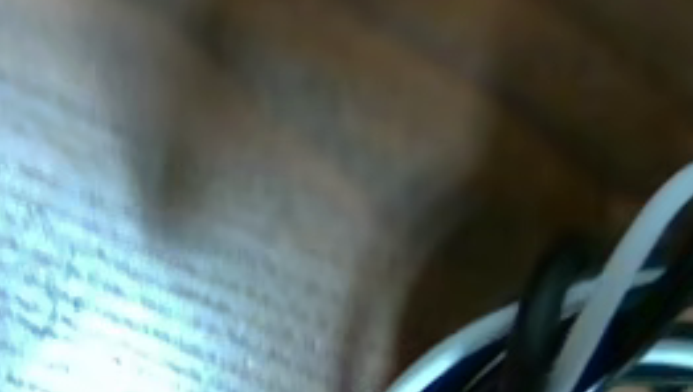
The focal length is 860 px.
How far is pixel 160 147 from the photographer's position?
11.4cm

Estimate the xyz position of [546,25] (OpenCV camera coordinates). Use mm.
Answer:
(25, -22, 114)

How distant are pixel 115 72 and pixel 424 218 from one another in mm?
46

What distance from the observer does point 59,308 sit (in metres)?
0.12

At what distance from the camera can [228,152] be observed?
115 mm

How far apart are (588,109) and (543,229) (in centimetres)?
1.8

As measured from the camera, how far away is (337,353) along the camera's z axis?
0.418 ft

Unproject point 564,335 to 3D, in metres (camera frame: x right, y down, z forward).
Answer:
(0.026, 0.017, 0.106)

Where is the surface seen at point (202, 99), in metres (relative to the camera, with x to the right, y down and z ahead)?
(-0.019, -0.013, 0.112)

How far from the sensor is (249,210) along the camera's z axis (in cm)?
11.8

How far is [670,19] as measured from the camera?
11.5cm

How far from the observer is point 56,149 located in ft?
0.37

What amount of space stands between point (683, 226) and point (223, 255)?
0.06 m

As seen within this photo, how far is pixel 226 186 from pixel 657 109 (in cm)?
5.9

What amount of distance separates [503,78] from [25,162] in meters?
0.07

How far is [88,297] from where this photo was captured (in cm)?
12.0

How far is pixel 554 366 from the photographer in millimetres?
104
